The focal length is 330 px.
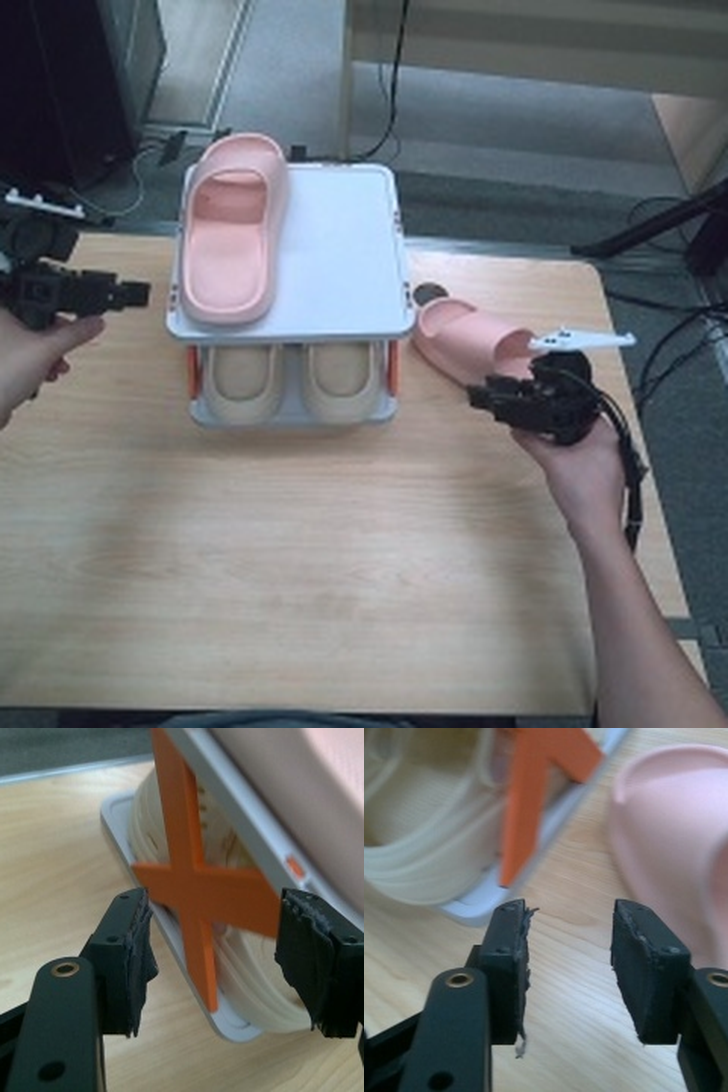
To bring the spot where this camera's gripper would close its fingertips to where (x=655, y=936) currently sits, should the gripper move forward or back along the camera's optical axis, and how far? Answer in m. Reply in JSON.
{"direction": "back", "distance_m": 0.031}

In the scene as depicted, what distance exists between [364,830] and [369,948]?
0.081 metres

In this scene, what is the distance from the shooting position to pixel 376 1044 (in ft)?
0.205

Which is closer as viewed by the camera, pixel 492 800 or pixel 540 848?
pixel 492 800

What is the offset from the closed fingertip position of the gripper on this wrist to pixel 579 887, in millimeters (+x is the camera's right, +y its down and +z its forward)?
(15, -21, 108)

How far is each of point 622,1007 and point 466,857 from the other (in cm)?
12.7

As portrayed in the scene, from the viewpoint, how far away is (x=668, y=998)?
77 millimetres

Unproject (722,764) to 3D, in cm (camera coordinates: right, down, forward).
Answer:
(11.0, -9.0, 20.4)

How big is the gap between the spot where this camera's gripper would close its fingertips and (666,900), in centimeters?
8.0

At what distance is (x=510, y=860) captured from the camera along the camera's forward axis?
0.207 meters

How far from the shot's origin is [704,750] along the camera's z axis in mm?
207

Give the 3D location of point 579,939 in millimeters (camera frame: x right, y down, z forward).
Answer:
(21, 18, 201)

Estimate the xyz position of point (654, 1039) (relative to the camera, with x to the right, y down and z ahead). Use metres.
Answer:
(0.027, 0.032, 0.081)

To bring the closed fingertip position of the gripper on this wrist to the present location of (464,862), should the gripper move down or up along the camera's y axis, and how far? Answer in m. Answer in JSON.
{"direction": "up", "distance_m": 0.036}

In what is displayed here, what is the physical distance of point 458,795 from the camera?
19.2 centimetres

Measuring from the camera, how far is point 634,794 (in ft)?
0.622

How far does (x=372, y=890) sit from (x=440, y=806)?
0.092m

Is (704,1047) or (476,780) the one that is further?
(476,780)

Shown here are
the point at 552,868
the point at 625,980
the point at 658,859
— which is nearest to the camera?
the point at 625,980

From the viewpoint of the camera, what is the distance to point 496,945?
7.9 centimetres

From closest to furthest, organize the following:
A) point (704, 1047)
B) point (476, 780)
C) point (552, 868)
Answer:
point (704, 1047)
point (476, 780)
point (552, 868)

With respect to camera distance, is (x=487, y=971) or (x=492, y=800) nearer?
(x=487, y=971)

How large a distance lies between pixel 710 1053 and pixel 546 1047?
4.69 inches

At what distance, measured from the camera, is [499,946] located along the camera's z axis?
7.8 centimetres

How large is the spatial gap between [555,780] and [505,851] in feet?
0.260

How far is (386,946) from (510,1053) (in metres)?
0.118

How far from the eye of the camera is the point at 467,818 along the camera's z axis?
0.197 metres
